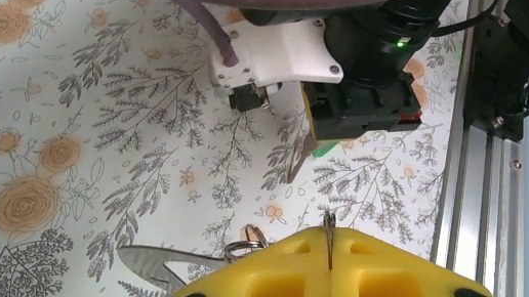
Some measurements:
In which direction, rightward or leftward from the camera, would a sideways sweep of the aluminium rail seen at x=484, y=193 bring it into contact with the silver key blade seen at x=155, y=262? leftward
Starting at the middle of the photo, does the path to the aluminium rail seen at x=484, y=193 head away from or towards the left border? away from
Sliding a ruler held flat across the picture from its bottom edge upward, which of the aluminium rail seen at x=484, y=193 or the silver key blade seen at x=155, y=262 does the ruler reach first? the silver key blade
